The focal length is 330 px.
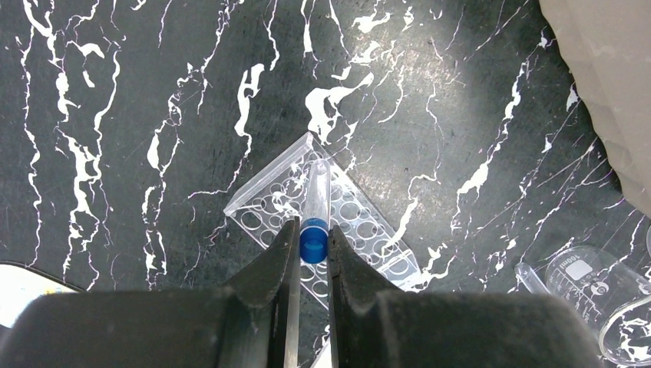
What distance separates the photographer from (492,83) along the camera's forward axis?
22.1 cm

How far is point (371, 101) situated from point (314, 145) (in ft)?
0.164

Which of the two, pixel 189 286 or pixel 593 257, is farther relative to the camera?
pixel 189 286

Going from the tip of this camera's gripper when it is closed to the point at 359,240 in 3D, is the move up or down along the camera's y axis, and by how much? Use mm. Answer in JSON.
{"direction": "down", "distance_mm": 25}

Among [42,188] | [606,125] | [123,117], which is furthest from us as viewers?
[42,188]

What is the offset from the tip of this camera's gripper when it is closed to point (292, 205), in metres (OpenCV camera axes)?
(-0.019, -0.003, 0.109)

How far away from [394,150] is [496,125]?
0.073 metres

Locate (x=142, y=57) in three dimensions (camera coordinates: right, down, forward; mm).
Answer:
(-119, -88, 221)

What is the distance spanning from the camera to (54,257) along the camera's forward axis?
0.946ft

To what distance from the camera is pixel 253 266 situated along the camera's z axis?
0.093 m

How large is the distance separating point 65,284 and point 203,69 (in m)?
0.240

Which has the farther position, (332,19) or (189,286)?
(189,286)

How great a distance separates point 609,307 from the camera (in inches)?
8.34

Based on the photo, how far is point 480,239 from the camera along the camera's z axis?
267mm

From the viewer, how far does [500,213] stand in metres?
0.258

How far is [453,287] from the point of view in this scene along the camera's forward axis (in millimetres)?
286

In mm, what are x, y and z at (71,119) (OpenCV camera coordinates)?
(-181, -49, 240)

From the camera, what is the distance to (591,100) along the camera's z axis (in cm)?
20.2

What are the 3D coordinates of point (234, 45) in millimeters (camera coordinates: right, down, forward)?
(-56, -93, 217)

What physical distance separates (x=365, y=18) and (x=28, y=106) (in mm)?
247

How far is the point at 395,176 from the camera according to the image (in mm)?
249

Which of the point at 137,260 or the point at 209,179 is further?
the point at 137,260

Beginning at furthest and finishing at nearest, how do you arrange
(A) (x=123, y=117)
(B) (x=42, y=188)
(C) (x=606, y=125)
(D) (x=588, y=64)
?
1. (B) (x=42, y=188)
2. (A) (x=123, y=117)
3. (C) (x=606, y=125)
4. (D) (x=588, y=64)

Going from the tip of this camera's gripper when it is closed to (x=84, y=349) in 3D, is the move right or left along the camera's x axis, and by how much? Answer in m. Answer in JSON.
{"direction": "left", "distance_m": 0.019}

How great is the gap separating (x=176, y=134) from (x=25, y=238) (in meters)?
0.175

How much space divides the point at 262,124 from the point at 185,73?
0.203 feet

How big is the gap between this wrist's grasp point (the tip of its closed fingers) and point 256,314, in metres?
0.105
